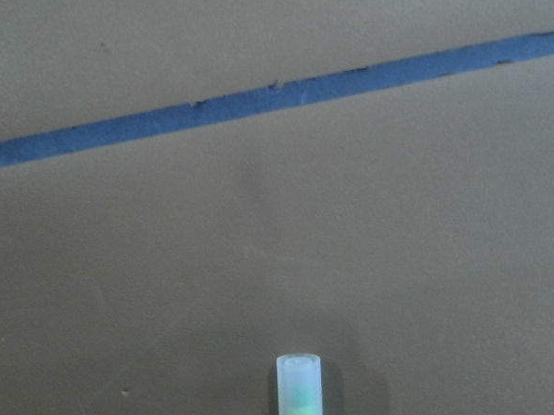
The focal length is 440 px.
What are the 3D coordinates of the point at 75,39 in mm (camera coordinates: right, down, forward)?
(-78, -66, 170)

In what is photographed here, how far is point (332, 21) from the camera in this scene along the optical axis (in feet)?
0.56

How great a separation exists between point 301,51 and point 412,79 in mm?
45

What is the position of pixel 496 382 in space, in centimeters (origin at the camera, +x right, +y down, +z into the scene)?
(8.2, 6.5, 16.4)

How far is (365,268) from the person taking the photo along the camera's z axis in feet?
0.54

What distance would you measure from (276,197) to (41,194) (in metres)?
0.09

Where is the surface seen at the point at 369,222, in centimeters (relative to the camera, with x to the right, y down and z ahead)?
(3.5, 0.6, 16.7)

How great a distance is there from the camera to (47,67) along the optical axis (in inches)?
6.67

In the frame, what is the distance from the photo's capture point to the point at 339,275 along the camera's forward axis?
166 millimetres

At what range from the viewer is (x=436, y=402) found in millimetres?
164

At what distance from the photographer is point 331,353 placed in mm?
164

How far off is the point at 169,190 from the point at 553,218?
14.7cm

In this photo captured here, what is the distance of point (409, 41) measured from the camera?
0.17 metres

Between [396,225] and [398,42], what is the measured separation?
0.234ft

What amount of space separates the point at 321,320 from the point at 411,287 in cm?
3.6

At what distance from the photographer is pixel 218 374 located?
0.16 m

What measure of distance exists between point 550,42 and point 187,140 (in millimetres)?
147

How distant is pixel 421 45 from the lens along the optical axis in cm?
17.0
